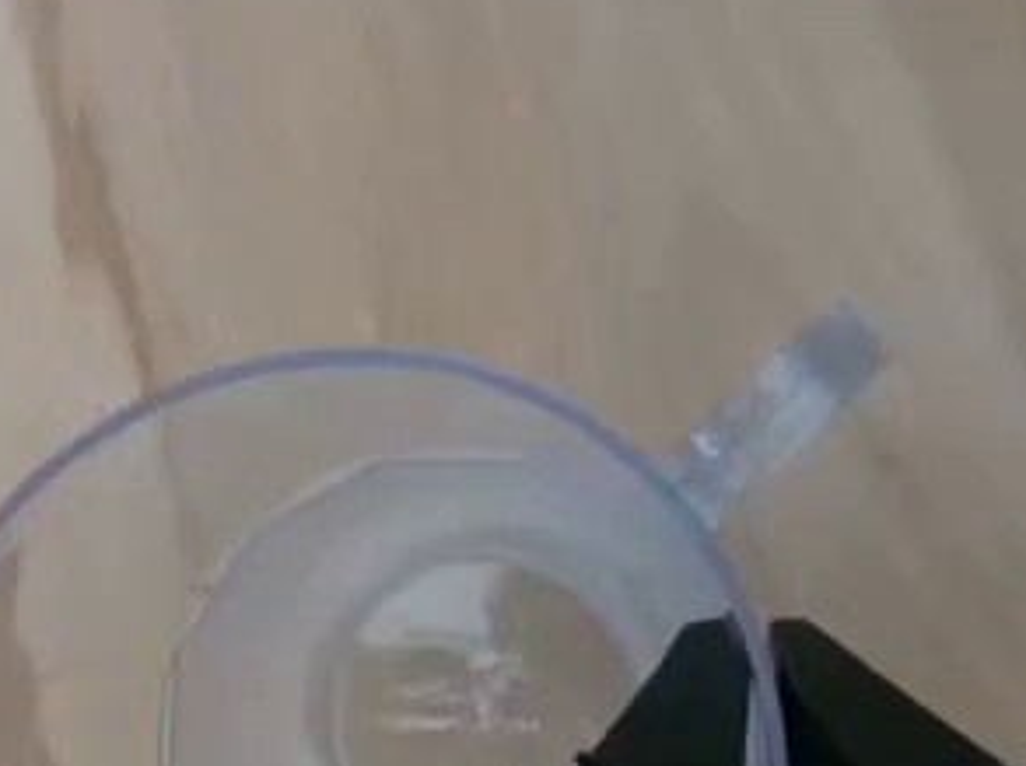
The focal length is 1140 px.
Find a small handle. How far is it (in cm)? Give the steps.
Position in the image: (807, 386)
Opposite edges: (691, 498), (867, 323)
Size in the image = sqrt((867 - 691)^2 + (498 - 323)^2) = 248 px
Actual size: about 3.7 cm
Depth = focal length * actual size / size in the image = 1140 * 3.7 / 248 = 17.0 cm
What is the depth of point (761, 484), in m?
0.171
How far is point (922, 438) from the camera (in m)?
0.164
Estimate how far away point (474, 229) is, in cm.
19.0
